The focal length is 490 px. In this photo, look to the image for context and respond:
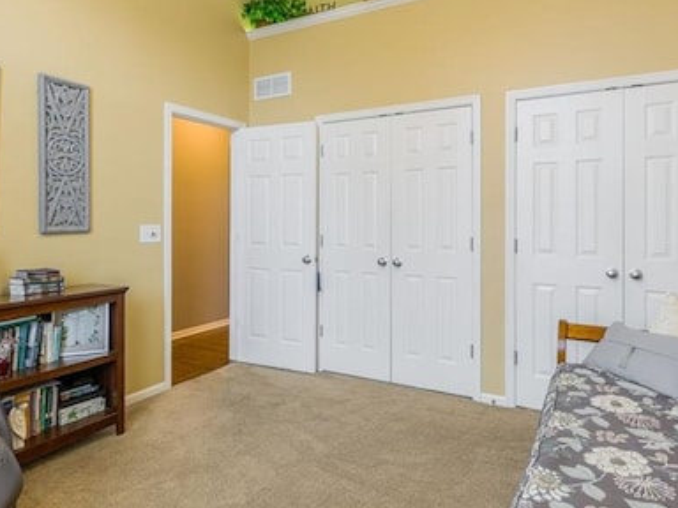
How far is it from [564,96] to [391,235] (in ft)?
4.91

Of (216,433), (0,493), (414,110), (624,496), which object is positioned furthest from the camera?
(414,110)

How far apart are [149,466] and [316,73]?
9.86 feet

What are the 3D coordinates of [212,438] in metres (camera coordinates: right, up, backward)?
(-0.72, -1.02, -2.84)

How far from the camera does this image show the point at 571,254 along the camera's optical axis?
122 inches

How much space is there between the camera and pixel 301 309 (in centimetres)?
405

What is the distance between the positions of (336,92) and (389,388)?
7.62 ft

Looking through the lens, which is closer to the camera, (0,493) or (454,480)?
(0,493)

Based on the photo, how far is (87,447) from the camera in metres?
2.72

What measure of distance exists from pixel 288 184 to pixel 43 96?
189 centimetres

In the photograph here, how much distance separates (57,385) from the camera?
2.67 meters

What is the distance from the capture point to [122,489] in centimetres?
231

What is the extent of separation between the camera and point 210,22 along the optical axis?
3.76 metres

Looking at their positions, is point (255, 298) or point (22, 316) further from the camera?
point (255, 298)

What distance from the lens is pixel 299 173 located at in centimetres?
398

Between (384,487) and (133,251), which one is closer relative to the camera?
(384,487)

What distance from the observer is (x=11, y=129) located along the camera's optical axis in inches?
101

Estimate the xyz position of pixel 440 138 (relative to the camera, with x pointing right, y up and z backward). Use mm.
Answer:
(726, 843, -3437)

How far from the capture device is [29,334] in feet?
8.30

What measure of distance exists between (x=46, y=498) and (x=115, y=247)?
4.91 ft

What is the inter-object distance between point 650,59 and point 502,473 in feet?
8.10

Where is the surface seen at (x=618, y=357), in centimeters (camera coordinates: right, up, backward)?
(125, -45, -226)

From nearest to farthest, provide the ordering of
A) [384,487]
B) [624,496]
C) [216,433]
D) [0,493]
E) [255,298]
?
[624,496], [0,493], [384,487], [216,433], [255,298]
